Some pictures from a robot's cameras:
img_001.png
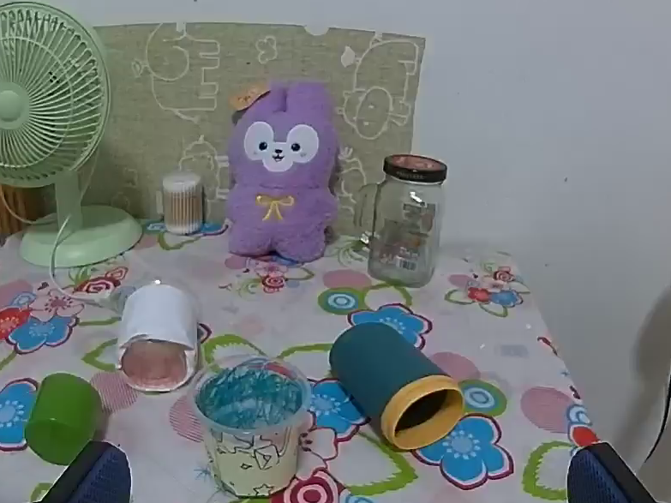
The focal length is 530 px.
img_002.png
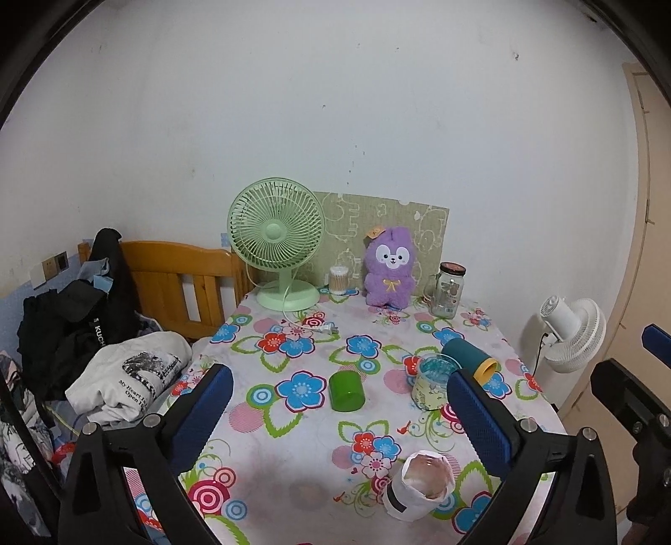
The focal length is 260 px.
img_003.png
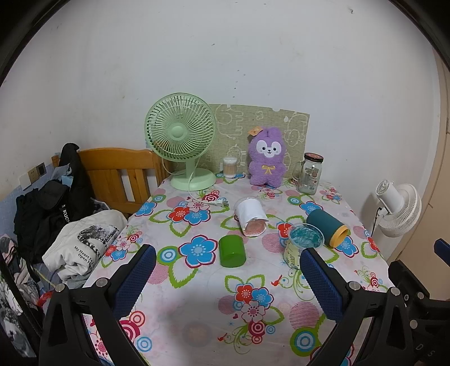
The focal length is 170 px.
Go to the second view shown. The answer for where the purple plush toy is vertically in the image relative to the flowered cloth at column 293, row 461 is up.
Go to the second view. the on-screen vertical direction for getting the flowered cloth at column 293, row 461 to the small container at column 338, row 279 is up
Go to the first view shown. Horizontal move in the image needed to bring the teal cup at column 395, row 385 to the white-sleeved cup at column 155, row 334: left.
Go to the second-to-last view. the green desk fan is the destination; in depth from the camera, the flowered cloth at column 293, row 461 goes farther
